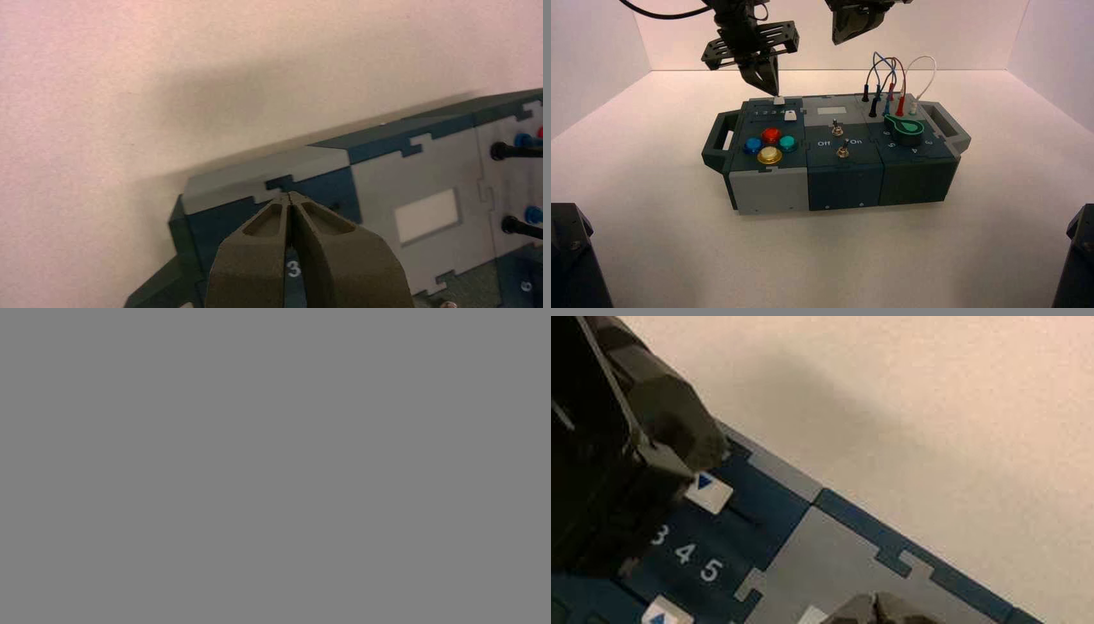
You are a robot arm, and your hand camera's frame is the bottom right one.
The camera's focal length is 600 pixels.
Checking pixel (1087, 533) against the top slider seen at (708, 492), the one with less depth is the top slider seen at (708, 492).
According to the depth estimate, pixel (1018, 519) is 34 centimeters from the camera.
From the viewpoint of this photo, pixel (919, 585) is 25 centimeters away.
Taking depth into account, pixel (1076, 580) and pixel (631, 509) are 27 centimeters apart.
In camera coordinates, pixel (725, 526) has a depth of 27 centimeters.
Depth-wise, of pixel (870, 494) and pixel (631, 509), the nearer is pixel (631, 509).
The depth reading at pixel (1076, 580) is 33 centimeters.
